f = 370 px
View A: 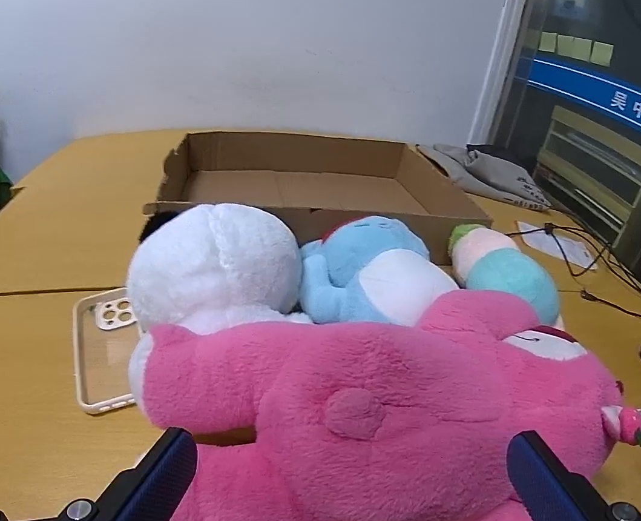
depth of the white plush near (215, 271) The camera is 264 millimetres from the white plush near (215, 271).
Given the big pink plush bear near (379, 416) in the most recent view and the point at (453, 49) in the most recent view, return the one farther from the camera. The point at (453, 49) in the most recent view is the more distant one.
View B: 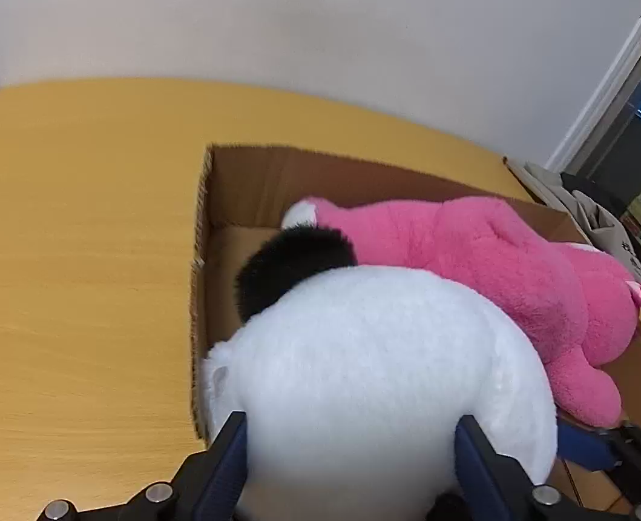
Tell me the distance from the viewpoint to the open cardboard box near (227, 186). About 273 millimetres from the camera.
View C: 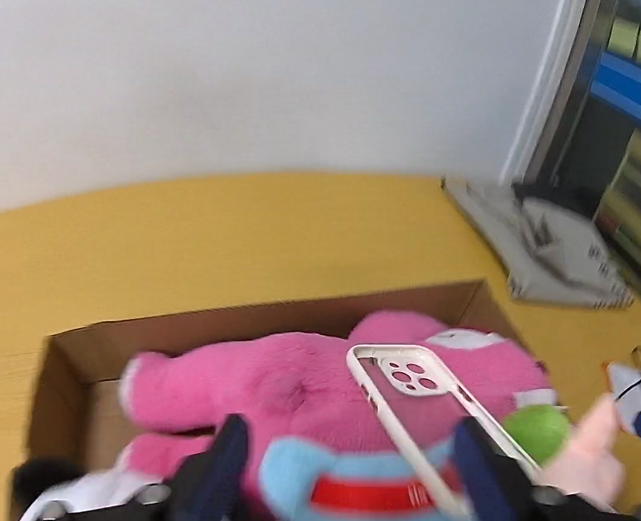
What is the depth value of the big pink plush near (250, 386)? Looks like 234 millimetres.
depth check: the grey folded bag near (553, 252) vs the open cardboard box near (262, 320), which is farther The grey folded bag is the more distant one.
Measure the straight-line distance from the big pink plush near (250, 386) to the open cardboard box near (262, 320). Close to 86 millimetres.
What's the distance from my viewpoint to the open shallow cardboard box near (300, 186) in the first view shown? It's roughly 653 millimetres from the lens.
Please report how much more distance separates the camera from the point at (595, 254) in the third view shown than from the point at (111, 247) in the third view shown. That's about 91 millimetres.
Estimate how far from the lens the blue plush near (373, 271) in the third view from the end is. 318 millimetres, roughly.
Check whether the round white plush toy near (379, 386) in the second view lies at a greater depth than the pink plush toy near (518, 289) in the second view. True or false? false
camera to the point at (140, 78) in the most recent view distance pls 443 millimetres or so.
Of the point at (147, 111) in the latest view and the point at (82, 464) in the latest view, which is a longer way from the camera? Probably the point at (147, 111) in the latest view.
